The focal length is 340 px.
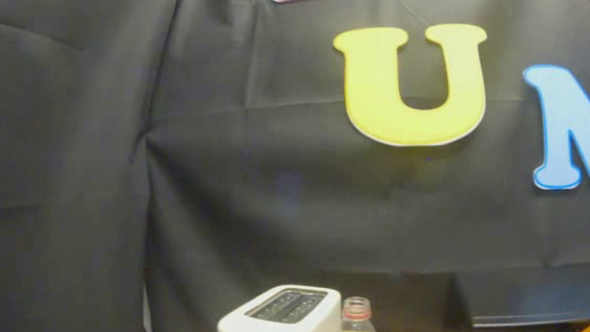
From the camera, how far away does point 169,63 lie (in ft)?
2.936

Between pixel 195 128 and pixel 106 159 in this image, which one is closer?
pixel 106 159

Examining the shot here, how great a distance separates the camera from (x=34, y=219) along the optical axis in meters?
0.501

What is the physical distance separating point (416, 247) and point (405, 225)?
59 millimetres

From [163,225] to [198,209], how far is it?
11.3 cm

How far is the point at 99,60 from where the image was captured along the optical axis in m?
0.690

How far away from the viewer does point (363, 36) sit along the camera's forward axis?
29.59 inches

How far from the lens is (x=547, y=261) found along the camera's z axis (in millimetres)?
539

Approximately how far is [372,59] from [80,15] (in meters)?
0.735

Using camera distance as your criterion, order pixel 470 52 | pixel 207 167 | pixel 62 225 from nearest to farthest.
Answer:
pixel 62 225 < pixel 470 52 < pixel 207 167

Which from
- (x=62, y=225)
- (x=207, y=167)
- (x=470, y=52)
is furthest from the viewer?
(x=207, y=167)

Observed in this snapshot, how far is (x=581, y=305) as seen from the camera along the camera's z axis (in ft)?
0.886

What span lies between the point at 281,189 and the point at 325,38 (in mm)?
438

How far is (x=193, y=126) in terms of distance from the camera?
0.830 m

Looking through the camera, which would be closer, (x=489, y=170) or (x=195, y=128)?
(x=489, y=170)

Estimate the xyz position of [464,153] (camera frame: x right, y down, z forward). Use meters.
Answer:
(0.346, -0.035, 0.628)

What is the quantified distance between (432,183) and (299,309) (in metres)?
0.393

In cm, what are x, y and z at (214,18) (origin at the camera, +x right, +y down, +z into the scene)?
(-24.9, -51.3, 91.8)

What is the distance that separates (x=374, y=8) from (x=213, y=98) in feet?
1.606

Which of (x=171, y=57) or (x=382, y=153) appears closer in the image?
(x=382, y=153)

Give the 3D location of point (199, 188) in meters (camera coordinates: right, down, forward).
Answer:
(-0.237, 0.060, 0.810)

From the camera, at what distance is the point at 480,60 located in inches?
25.52

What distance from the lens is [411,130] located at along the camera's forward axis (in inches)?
26.28
